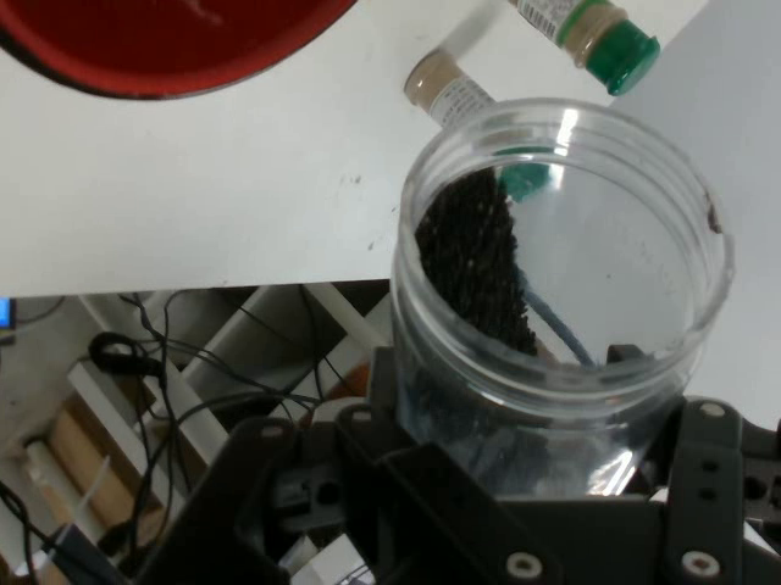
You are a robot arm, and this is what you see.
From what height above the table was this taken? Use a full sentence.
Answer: The lens's height over the table is 20.3 centimeters.
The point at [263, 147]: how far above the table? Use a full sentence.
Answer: Relative to the table, the height of the point at [263, 147] is 0.0 centimeters.
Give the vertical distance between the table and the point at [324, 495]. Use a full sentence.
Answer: Measured up from the table, the point at [324, 495] is at 18.7 centimeters.
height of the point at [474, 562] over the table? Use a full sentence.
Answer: Relative to the table, the height of the point at [474, 562] is 21.0 centimeters.
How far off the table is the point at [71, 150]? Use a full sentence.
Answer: Measured up from the table, the point at [71, 150] is at 0.0 centimeters.
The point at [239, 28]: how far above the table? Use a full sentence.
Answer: The point at [239, 28] is 5.0 centimeters above the table.
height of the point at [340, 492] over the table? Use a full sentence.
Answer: Measured up from the table, the point at [340, 492] is at 18.8 centimeters.
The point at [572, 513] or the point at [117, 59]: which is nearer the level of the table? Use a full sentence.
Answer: Of the point at [572, 513] and the point at [117, 59], the point at [117, 59] is lower.
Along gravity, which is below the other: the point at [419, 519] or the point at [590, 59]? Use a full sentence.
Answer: The one that's lower is the point at [590, 59].
